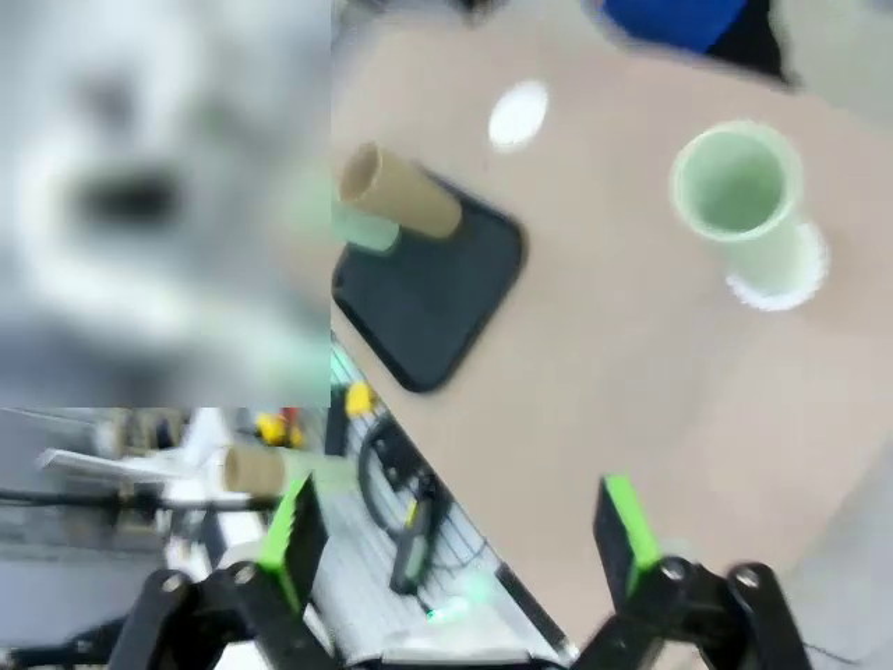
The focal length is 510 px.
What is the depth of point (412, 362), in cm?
67.5
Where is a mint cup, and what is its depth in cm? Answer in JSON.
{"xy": [736, 196], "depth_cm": 35.7}
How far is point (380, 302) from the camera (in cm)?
75.0
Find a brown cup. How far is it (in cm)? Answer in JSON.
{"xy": [398, 190], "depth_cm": 57.8}
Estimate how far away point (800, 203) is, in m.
0.38
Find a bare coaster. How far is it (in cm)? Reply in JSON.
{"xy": [516, 115], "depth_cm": 64.6}
